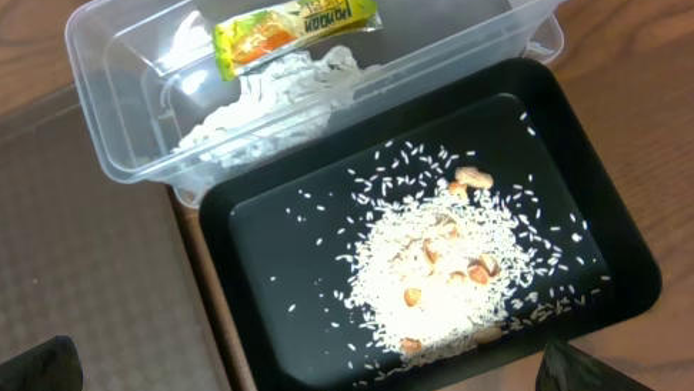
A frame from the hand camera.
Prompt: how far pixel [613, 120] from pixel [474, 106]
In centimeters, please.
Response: Around 10.1 cm, point to point.

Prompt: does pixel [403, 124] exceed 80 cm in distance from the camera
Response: no

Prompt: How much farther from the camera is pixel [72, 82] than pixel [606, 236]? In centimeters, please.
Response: 6.5 cm behind.

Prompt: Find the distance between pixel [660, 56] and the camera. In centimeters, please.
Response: About 37.5 cm.

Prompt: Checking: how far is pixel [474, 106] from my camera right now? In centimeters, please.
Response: Roughly 37.4 cm from the viewpoint.

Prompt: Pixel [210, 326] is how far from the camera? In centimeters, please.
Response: I'd estimate 35.8 cm.

